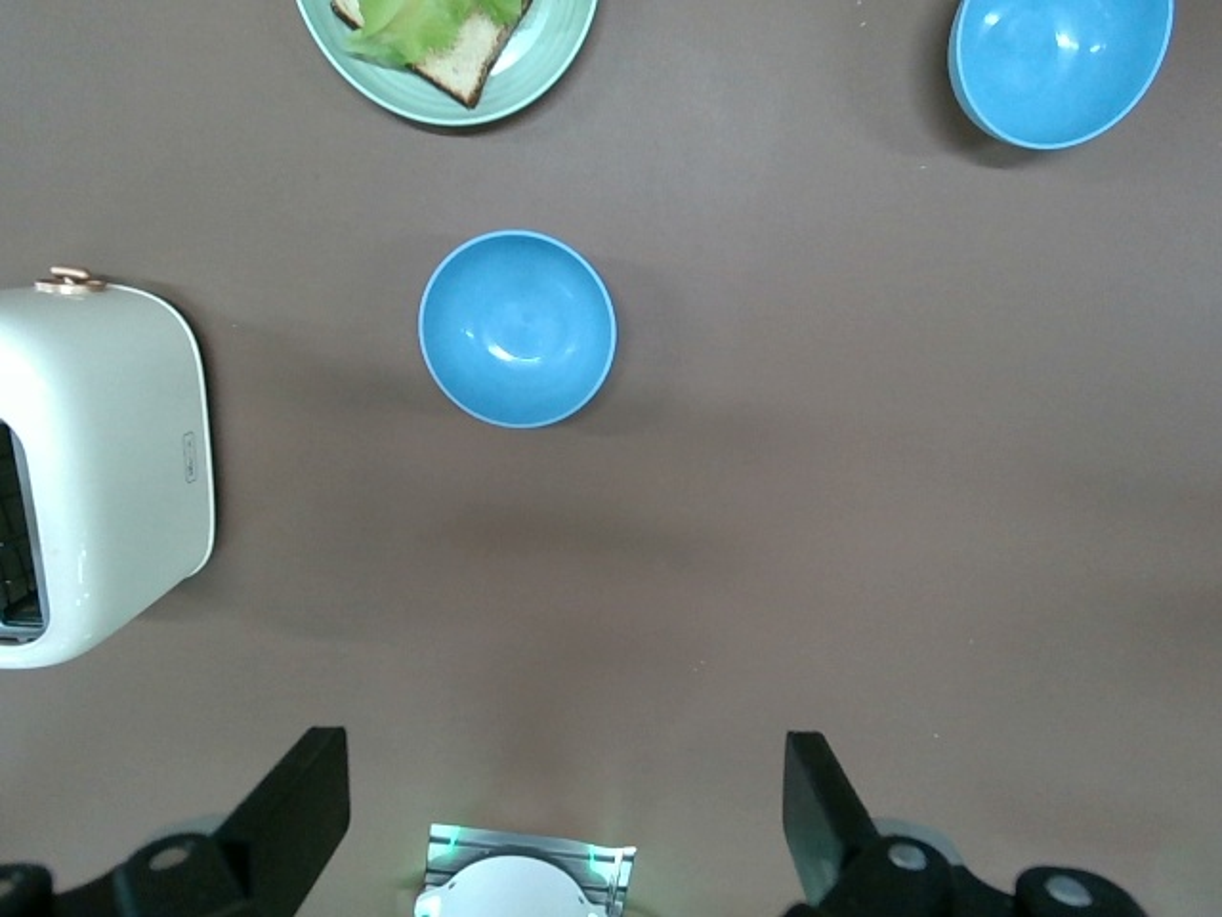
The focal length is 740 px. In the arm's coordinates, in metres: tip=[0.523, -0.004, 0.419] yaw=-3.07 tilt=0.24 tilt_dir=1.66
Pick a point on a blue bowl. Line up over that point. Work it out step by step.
Blue bowl: pixel (516, 310)
Where the gripper would land: (598, 384)
Gap right in the image ≈ -0.060 m
Gap up in the image ≈ 0.047 m
Image right, in the arm's axes = (cos(yaw), sin(yaw)) = (cos(-3.07), sin(-3.07)) = (-0.997, -0.072)
Image up, in the arm's axes = (-sin(yaw), cos(yaw)) = (0.072, -0.997)
Move = gap right × image right + gap up × image up = -0.060 × (-0.997, -0.072) + 0.047 × (0.072, -0.997) = (0.063, -0.043) m
Goal = tip + move = (0.523, -0.004) + (0.063, -0.043) = (0.586, -0.047) m
Length of the move = √(0.063² + (-0.043)²) = 0.076 m
Lined up before moving (within 0.02 m)? 0.076 ≥ 0.02, so no
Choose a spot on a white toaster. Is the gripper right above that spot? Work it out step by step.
White toaster: pixel (107, 520)
Where the gripper would land: (598, 384)
Gap right in the image ≈ -0.306 m
Gap up in the image ≈ -0.061 m
Image right, in the arm's axes = (cos(yaw), sin(yaw)) = (cos(-3.07), sin(-3.07)) = (-0.997, -0.072)
Image up, in the arm's axes = (-sin(yaw), cos(yaw)) = (0.072, -0.997)
Move = gap right × image right + gap up × image up = -0.306 × (-0.997, -0.072) + (-0.061) × (0.072, -0.997) = (0.301, 0.083) m
Goal = tip + move = (0.523, -0.004) + (0.301, 0.083) = (0.824, 0.079) m
Length of the move = √(0.301² + 0.083²) = 0.312 m
Lined up (within 0.02 m)? 0.312 ≥ 0.02, so no
